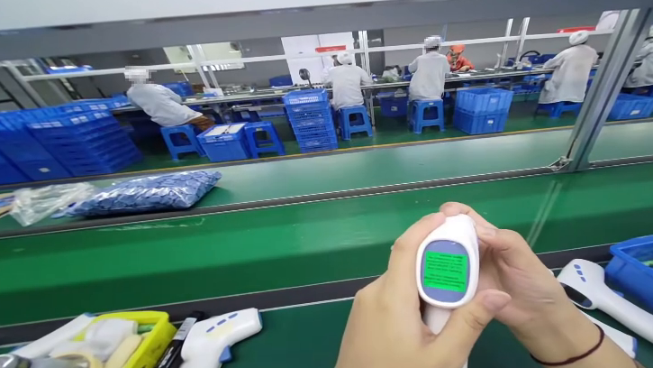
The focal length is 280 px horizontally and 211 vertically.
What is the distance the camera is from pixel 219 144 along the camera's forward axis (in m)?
3.551

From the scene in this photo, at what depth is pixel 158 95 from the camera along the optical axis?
11.924 feet

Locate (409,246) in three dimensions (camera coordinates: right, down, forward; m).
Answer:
(0.050, 0.049, 0.160)

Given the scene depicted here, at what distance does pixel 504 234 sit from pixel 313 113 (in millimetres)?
3163

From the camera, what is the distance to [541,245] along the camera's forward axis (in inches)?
35.54

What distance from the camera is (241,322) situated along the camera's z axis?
380 mm

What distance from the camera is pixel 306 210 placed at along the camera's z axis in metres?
0.624

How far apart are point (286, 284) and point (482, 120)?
365.2 cm

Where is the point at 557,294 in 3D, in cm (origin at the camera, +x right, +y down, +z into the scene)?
(16.0, 10.1, 17.2)

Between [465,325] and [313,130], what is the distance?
131.68 inches

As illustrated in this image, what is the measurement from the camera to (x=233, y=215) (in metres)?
0.652

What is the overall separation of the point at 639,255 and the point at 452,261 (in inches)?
17.70

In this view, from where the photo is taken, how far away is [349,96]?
3.643 m

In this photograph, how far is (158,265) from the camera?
0.573 m

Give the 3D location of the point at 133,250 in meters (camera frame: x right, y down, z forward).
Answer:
(-0.383, 0.178, 0.610)

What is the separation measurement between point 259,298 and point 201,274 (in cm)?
16.9

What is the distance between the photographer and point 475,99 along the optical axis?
3217 millimetres

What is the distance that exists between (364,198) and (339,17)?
0.561 metres
